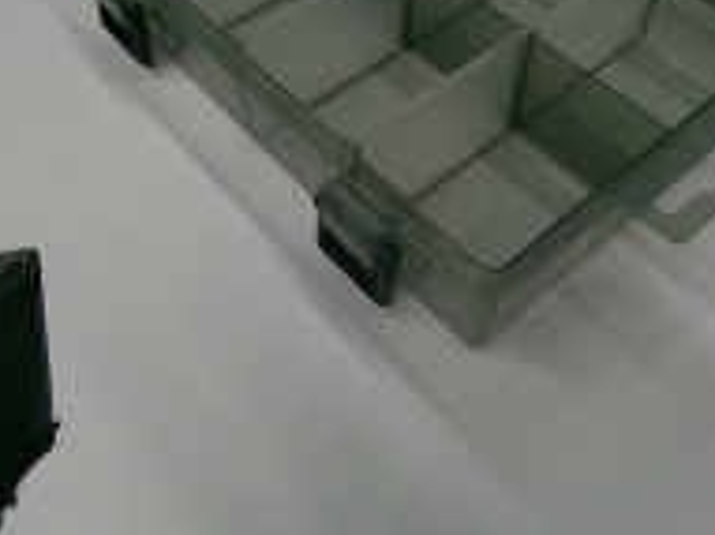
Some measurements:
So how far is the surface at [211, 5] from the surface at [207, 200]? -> around 7.1 centimeters
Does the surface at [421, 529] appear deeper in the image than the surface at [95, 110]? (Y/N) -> N
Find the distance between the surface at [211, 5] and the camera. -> around 26.5 centimeters
